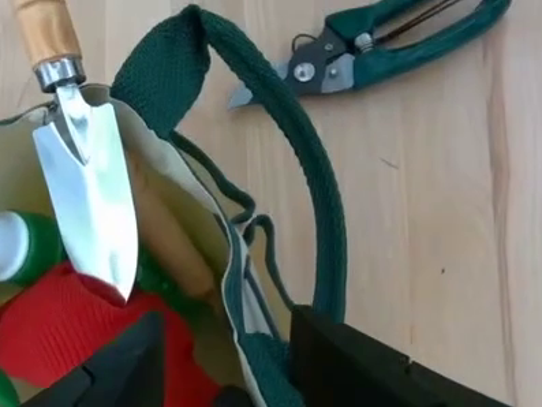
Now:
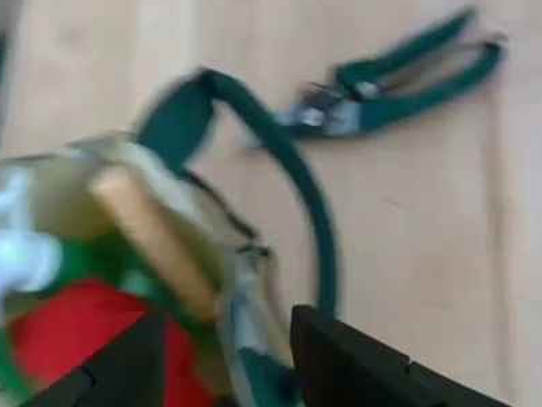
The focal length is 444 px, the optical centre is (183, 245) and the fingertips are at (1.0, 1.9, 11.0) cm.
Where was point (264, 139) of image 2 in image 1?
[256, 93]
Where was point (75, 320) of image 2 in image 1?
[60, 311]
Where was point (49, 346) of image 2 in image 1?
[32, 342]
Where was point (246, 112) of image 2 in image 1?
[237, 60]
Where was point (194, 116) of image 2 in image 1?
[180, 65]
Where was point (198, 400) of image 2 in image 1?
[205, 393]
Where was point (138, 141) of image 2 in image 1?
[121, 96]
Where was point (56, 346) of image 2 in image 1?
[40, 341]
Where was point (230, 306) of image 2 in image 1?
[233, 287]
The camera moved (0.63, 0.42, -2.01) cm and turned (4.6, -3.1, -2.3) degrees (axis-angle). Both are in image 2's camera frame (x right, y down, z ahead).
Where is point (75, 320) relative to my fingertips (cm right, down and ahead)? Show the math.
Match in image 1: (60, 311)
Lens distortion: small
Without the rotation = (60, 311) rotated by (-4.6, 3.1, 2.3) degrees = (81, 342)
Shift in y = 342 - 320 = 22 px
Pixels from centre = 342 - 245 = 97 px
Depth = (focal length · move down - pixels from centre · move ahead) / shift = (444 · 0.42 - 97 · (-2.01)) / 22 = (186.48 - (-194.97)) / 22 = 381.45 / 22 = 17.3 cm
Right of the camera = (x - centre x) · depth / focal length = (75 - 183) · 17.3 / 444 = -4.2 cm
Down from the camera = (y - centre y) · depth / focal length = (320 - 245) · 17.3 / 444 = 2.9 cm
Offset = (right, down, depth) - fingertips = (-4.2, 2.9, 17.3) - (1.0, 1.9, 11.0) = (-5.2, 1.0, 6.3) cm
If I closed now, would that point be between the fingertips? no
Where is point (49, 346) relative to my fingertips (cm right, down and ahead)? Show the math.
Match in image 1: (32, 342)
Lens distortion: small
Without the rotation = (32, 342) rotated by (-4.6, 3.1, 2.3) degrees = (51, 372)
Shift in y = 372 - 346 = 26 px
Pixels from centre = 372 - 245 = 127 px
Depth = (focal length · move down - pixels from centre · move ahead) / shift = (444 · 0.42 - 127 · (-2.01)) / 26 = (186.48 - (-255.27)) / 26 = 441.75 / 26 = 17.0 cm
Right of the camera = (x - centre x) · depth / focal length = (49 - 183) · 17.0 / 444 = -5.1 cm
Down from the camera = (y - centre y) · depth / focal length = (346 - 245) · 17.0 / 444 = 3.9 cm
Offset = (right, down, depth) - fingertips = (-5.1, 3.9, 17.0) - (1.0, 1.9, 11.0) = (-6.1, 2.0, 6.0) cm
If I closed now, would that point be between the fingertips? no
